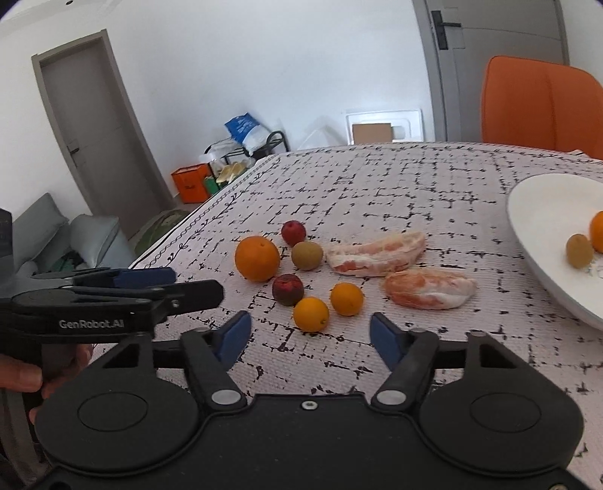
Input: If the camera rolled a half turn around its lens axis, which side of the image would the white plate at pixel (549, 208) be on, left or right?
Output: Left.
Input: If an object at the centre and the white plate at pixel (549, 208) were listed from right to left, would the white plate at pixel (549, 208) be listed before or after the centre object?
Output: Before.
